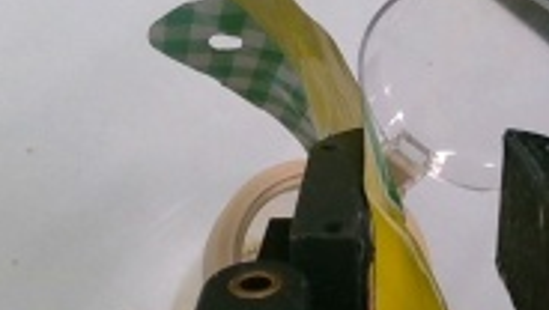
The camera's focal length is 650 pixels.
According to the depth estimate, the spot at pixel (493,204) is 14.2 inches from the camera.
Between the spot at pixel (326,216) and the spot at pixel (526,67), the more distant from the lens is the spot at pixel (526,67).
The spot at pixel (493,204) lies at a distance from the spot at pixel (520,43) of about 7.6 inches.
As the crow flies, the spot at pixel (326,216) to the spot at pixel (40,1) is 11.7 inches.
